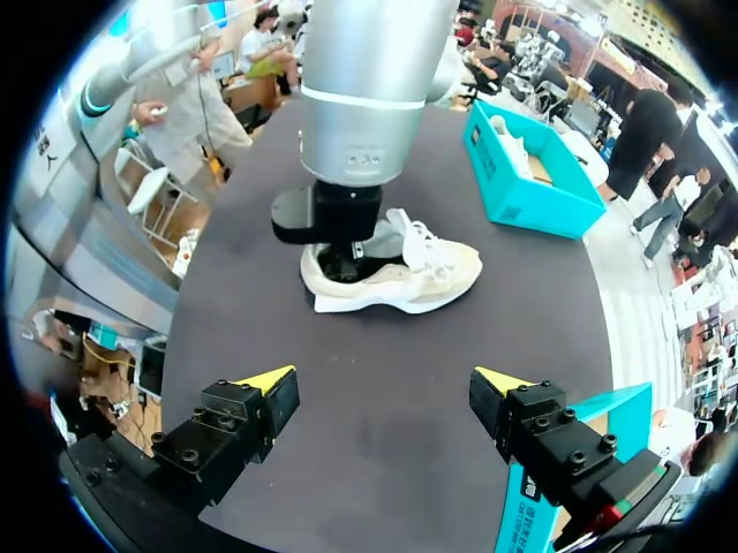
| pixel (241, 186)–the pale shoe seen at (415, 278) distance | 485 millimeters |
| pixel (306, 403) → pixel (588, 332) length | 592 millimeters |
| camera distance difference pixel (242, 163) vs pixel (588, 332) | 124 millimeters |
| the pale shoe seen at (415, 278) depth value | 327 millimeters |
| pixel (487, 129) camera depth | 465 millimeters |
